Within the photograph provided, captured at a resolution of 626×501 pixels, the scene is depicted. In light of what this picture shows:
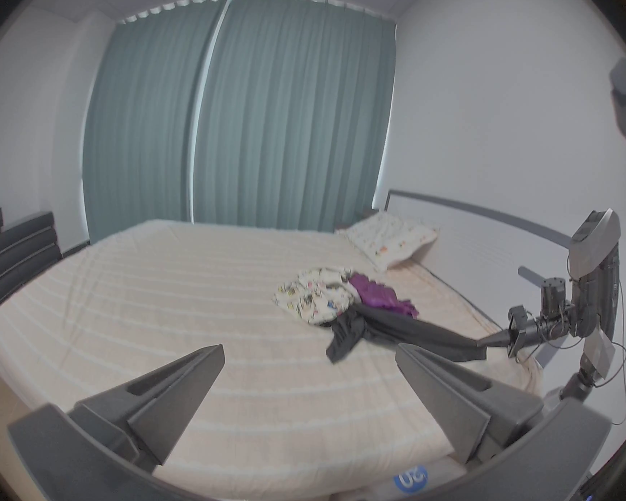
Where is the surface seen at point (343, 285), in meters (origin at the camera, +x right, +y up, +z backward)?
(0.096, -0.109, -0.582)

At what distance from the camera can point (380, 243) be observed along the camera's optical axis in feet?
3.664

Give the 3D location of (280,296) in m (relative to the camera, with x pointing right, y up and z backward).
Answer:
(-0.107, -0.151, -0.606)

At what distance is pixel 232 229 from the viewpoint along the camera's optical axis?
4.349 ft

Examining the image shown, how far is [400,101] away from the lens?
4.406 ft

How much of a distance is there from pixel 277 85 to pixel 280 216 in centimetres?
123.6

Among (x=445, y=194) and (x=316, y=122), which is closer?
(x=445, y=194)

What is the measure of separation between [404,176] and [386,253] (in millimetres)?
745

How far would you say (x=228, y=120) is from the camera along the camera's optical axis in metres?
1.389

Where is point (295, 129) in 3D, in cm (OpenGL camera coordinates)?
(-14.9, 108.9, -151.2)

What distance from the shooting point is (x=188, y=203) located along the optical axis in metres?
1.560

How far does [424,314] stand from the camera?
639 mm

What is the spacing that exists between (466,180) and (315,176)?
1.240 meters

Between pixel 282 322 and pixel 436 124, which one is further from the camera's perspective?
pixel 436 124

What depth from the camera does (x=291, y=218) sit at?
179.7 centimetres

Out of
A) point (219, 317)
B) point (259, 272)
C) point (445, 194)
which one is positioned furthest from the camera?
point (445, 194)

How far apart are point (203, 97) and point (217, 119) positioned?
26.9 centimetres

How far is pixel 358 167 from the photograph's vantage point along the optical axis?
1.740 metres

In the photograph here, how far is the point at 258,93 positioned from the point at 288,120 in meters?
0.384

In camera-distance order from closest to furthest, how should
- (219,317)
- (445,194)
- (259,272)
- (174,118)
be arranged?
(219,317), (259,272), (445,194), (174,118)

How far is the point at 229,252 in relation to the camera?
929 millimetres

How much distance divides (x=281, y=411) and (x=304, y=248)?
0.927 metres

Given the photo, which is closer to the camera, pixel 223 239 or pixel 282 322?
pixel 282 322
